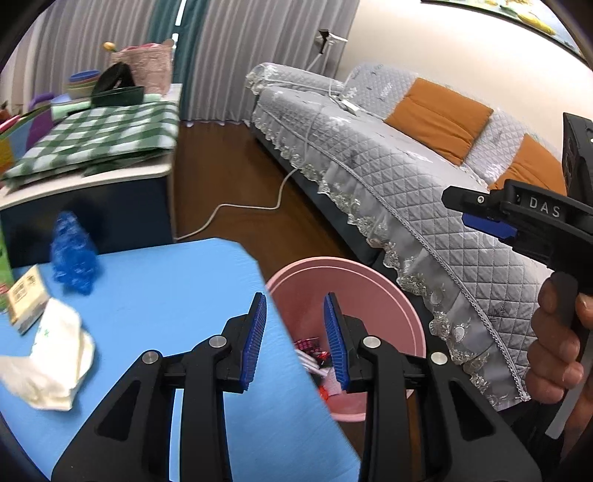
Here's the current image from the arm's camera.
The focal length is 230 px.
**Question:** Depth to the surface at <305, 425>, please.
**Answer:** about 144 mm

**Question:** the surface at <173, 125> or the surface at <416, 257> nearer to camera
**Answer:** the surface at <173, 125>

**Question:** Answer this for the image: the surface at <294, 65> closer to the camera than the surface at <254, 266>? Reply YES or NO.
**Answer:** NO

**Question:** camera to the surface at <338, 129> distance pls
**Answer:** about 694 mm

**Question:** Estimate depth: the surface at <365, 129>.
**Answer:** about 656 mm

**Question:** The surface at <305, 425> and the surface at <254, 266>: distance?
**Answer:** about 182 mm

